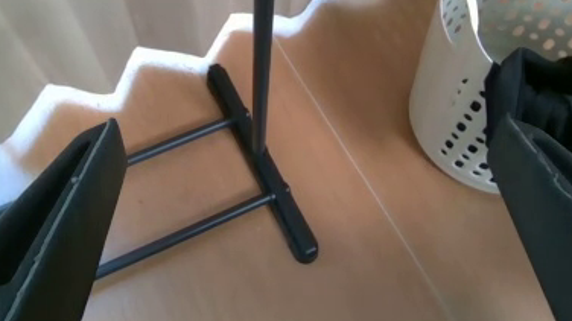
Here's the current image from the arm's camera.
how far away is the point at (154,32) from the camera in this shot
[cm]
about 89.5 centimeters

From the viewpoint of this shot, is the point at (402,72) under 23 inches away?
nope

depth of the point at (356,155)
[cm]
about 91.5 centimeters

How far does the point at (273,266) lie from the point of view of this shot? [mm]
about 812 millimeters

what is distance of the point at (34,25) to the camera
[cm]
about 73.2 centimeters

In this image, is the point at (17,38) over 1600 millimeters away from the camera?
nope

